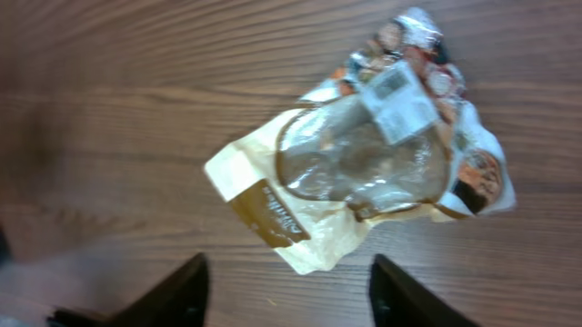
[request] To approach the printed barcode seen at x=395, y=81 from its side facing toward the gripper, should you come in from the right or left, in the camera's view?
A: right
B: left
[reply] B
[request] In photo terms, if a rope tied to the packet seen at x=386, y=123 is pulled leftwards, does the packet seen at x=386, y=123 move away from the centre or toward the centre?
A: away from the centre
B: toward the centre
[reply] B
